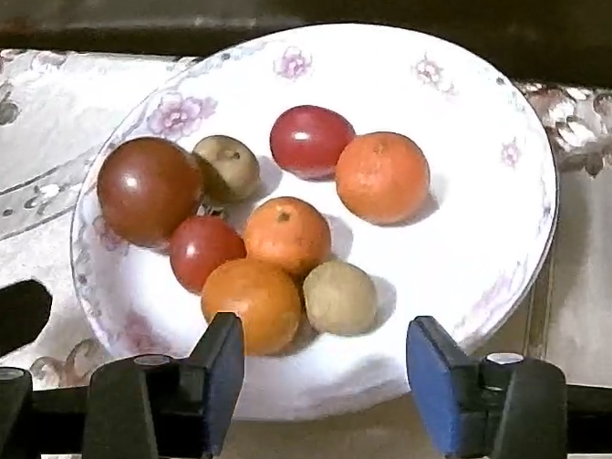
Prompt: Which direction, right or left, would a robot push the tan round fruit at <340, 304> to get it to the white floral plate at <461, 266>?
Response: right

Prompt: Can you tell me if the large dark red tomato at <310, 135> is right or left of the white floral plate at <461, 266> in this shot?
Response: left

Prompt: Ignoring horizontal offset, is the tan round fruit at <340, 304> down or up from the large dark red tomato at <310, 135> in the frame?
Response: down

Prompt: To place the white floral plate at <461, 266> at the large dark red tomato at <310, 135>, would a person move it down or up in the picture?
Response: up

